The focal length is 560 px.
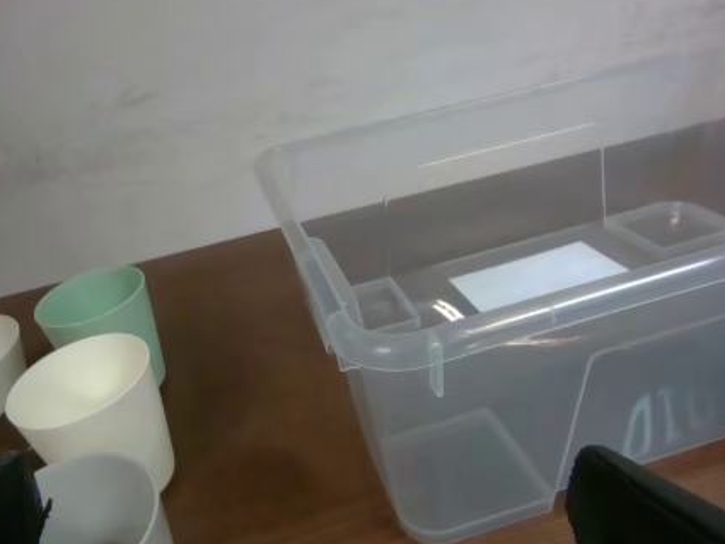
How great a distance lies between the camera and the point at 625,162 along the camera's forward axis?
0.499m

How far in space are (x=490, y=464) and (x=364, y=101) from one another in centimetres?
44.2

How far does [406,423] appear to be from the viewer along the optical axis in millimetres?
218

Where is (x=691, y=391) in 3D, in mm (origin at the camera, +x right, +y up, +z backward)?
(152, -56, -269)

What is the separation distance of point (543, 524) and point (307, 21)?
0.480 m

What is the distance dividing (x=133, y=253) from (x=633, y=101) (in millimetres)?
496

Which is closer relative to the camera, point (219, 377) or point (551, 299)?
point (551, 299)

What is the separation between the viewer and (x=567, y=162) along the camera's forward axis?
0.482m

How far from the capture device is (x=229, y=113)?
1.830 feet

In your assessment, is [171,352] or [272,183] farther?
[171,352]

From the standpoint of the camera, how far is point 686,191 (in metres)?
0.518

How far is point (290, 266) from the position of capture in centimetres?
53.4

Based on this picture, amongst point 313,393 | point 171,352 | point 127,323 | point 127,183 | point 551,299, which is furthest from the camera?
point 127,183

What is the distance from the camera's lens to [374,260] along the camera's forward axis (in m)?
0.467

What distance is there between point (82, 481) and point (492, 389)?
0.174 meters

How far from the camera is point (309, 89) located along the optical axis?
574 millimetres

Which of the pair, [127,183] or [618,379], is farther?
[127,183]

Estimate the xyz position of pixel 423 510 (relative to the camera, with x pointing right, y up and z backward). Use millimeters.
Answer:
(28, -110, -255)

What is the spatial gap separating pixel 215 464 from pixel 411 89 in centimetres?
44.3

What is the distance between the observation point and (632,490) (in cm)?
8.2

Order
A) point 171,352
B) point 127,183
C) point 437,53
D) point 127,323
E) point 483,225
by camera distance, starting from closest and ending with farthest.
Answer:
point 127,323 → point 171,352 → point 483,225 → point 127,183 → point 437,53

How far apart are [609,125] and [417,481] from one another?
36.4 cm

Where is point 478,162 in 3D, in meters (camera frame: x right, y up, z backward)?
(0.092, 0.087, -0.457)
